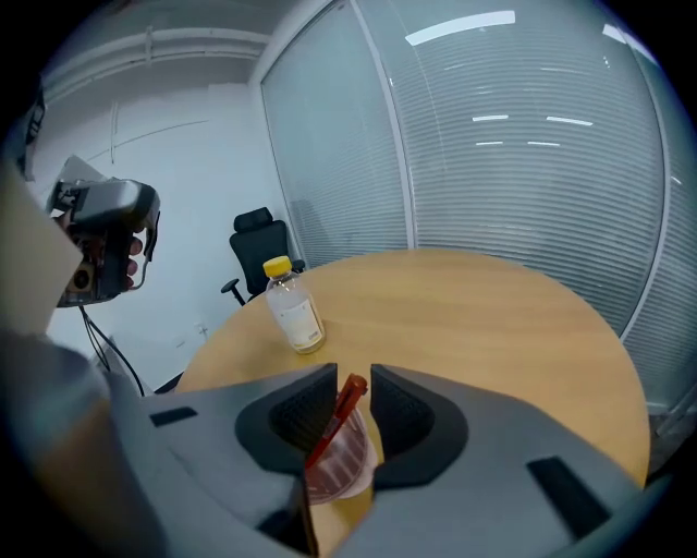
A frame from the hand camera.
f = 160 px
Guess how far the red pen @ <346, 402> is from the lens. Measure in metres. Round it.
0.09 metres
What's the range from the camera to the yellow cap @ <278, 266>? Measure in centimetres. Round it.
23 centimetres
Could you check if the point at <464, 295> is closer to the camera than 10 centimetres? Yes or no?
no
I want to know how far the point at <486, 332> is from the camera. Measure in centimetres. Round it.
24 centimetres
